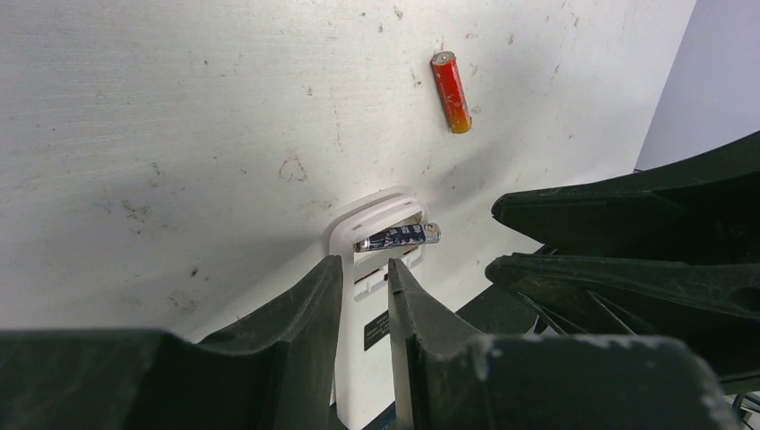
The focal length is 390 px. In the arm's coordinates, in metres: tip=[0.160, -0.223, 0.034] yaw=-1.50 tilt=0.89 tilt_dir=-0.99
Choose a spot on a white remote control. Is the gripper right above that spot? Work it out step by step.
White remote control: at (364, 376)
Where the gripper would land: (319, 238)
Gap right in the picture ≈ 0.017 m
Gap up in the picture ≈ -0.096 m
Picture right, in the arm's axes = (cos(yaw), sin(yaw)) = (cos(-1.50), sin(-1.50)) = (0.071, -0.997)
Picture up, in the arm's axes = (-sin(yaw), cos(yaw)) = (0.997, 0.071)
Move = gap right × picture right + gap up × picture up = 0.017 × (0.071, -0.997) + (-0.096) × (0.997, 0.071) = (-0.095, -0.024) m
Target = tip + move = (0.160, -0.223) + (-0.095, -0.024) = (0.065, -0.247) m
Distance to move = √((-0.095)² + (-0.024)²) = 0.098 m
Lined up (within 0.02 m)? 0.098 ≥ 0.02, so no
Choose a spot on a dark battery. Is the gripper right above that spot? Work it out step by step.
Dark battery: at (398, 236)
Where the gripper would land: (319, 238)
Gap right in the picture ≈ 0.029 m
Gap up in the picture ≈ -0.004 m
Picture right, in the arm's axes = (cos(yaw), sin(yaw)) = (cos(-1.50), sin(-1.50)) = (0.071, -0.997)
Picture up, in the arm's axes = (-sin(yaw), cos(yaw)) = (0.997, 0.071)
Move = gap right × picture right + gap up × picture up = 0.029 × (0.071, -0.997) + (-0.004) × (0.997, 0.071) = (-0.002, -0.029) m
Target = tip + move = (0.160, -0.223) + (-0.002, -0.029) = (0.158, -0.252) m
Distance to move = √((-0.002)² + (-0.029)²) = 0.029 m
Lined up (within 0.02 m)? 0.029 ≥ 0.02, so no
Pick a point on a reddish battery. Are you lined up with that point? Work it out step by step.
Reddish battery: at (451, 90)
Where the gripper would land: (319, 238)
Gap right in the picture ≈ 0.075 m
Gap up in the picture ≈ 0.053 m
Picture right, in the arm's axes = (cos(yaw), sin(yaw)) = (cos(-1.50), sin(-1.50)) = (0.071, -0.997)
Picture up, in the arm's axes = (-sin(yaw), cos(yaw)) = (0.997, 0.071)
Move = gap right × picture right + gap up × picture up = 0.075 × (0.071, -0.997) + 0.053 × (0.997, 0.071) = (0.058, -0.071) m
Target = tip + move = (0.160, -0.223) + (0.058, -0.071) = (0.218, -0.294) m
Distance to move = √(0.058² + (-0.071)²) = 0.092 m
Lined up (within 0.02 m)? 0.092 ≥ 0.02, so no
